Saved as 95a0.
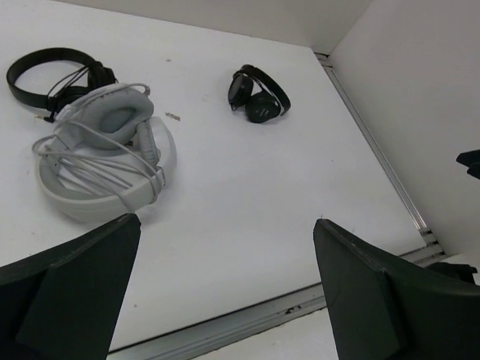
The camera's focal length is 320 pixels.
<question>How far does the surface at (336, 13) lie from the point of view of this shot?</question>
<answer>96.5 centimetres</answer>
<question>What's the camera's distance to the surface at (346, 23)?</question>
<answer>101.5 centimetres</answer>
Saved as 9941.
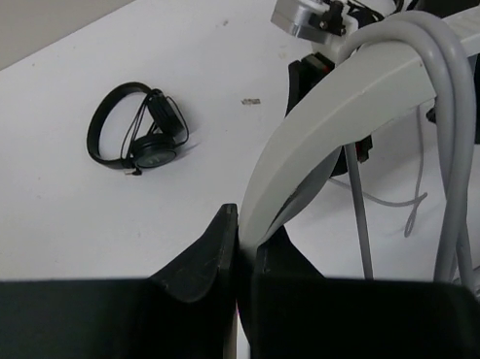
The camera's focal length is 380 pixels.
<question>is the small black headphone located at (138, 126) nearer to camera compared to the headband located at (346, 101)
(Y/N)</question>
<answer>N</answer>
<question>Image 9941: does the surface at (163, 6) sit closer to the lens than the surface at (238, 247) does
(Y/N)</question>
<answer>N</answer>
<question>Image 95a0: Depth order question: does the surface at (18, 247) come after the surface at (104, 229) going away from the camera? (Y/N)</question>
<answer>Y</answer>
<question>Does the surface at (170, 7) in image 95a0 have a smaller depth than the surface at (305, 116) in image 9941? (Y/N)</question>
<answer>N</answer>
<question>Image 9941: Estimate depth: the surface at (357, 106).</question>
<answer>7.9 centimetres</answer>
